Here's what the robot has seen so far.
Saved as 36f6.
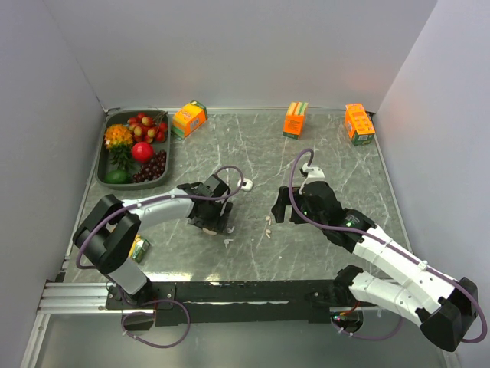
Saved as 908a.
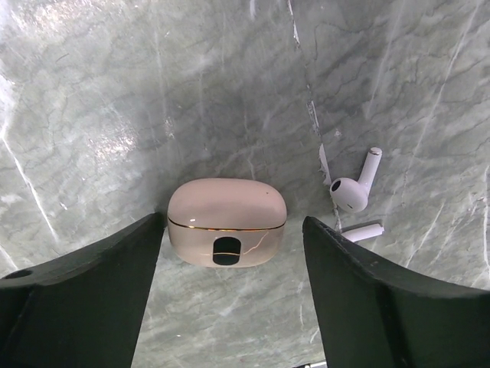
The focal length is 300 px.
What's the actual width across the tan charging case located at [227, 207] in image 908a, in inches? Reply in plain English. 2.0in, roughly.
